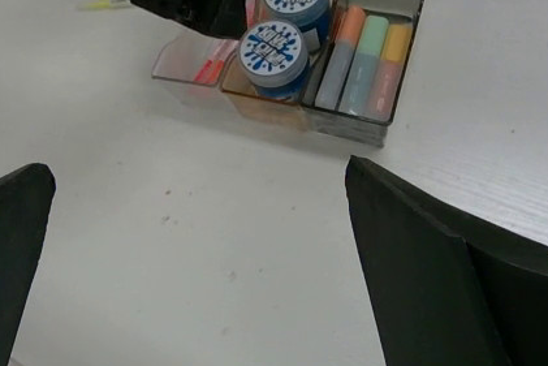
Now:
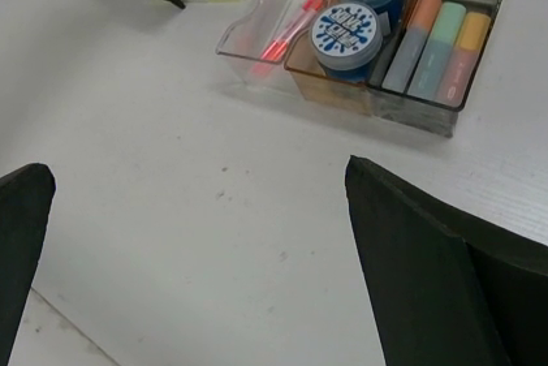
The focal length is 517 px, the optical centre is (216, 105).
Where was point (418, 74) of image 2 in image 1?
[348, 88]
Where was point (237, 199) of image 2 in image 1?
[183, 223]
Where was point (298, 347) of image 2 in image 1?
[253, 365]
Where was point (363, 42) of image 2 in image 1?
[290, 59]
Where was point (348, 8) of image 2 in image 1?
[273, 26]
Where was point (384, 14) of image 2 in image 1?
[312, 31]
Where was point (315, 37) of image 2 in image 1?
[243, 56]
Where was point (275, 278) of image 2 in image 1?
[225, 299]
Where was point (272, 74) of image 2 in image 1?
[208, 96]
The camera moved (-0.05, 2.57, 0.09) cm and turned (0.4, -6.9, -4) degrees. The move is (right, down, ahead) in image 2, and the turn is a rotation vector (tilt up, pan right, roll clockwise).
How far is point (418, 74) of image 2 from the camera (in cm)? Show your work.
Match in image 1: (348, 88)
Lens distortion: small
Corrected for the turn = (348, 88) rotated by (-0.4, 6.9, 4) degrees = (417, 103)
Shift in y = 103 - 74 = 29 px
Pixels from centre = 103 - 105 = -2 px
Depth = (focal length * move down - pixels from centre * move ahead) / shift = (517 * 2.57 - (-2) * 0.09) / 29 = (1328.69 - (-0.18)) / 29 = 1328.87 / 29 = 45.8 cm
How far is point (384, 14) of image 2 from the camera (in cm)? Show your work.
Match in image 1: (312, 31)
Lens distortion: small
Corrected for the turn = (312, 31) rotated by (-0.4, 6.9, 4) degrees = (383, 42)
Shift in y = 42 - 14 = 28 px
Pixels from centre = 42 - 105 = -63 px
Depth = (focal length * move down - pixels from centre * move ahead) / shift = (517 * 2.57 - (-63) * 0.09) / 28 = (1328.69 - (-5.67)) / 28 = 1334.36 / 28 = 47.7 cm
